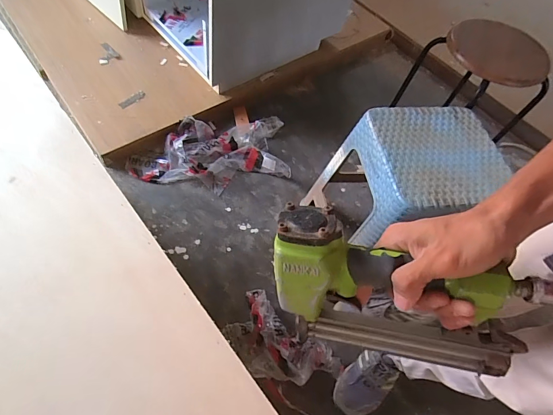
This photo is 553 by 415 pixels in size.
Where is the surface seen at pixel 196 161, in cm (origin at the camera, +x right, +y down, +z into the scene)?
(-28.2, -16.2, 118.4)

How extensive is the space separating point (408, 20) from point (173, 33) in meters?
1.119

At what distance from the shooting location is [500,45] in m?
1.000

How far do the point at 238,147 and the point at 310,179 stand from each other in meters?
0.284

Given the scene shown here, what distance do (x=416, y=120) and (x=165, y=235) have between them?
2.474ft

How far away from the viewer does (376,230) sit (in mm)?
760

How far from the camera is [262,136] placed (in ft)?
4.163

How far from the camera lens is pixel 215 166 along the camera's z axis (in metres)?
1.182

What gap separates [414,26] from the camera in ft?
5.579

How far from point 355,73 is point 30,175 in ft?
4.573

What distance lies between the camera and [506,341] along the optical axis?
13.55 inches

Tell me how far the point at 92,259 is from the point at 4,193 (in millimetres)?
156

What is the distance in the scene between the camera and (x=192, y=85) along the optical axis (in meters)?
1.262

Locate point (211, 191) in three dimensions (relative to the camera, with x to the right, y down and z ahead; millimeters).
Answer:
(-224, -55, 1150)

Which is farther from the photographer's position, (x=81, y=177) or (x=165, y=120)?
(x=165, y=120)

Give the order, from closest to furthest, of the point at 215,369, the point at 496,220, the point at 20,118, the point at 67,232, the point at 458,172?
the point at 496,220, the point at 215,369, the point at 67,232, the point at 20,118, the point at 458,172

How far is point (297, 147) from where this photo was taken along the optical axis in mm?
1306

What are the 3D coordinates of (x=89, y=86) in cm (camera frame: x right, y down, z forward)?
(-68.4, -44.2, 120.3)

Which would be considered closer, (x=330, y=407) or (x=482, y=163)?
(x=482, y=163)

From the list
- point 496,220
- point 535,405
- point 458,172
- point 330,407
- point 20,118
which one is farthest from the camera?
point 330,407

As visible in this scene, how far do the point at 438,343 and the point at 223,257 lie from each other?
757mm

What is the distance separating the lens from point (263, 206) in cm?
115.2

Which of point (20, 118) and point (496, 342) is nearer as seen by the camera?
point (496, 342)
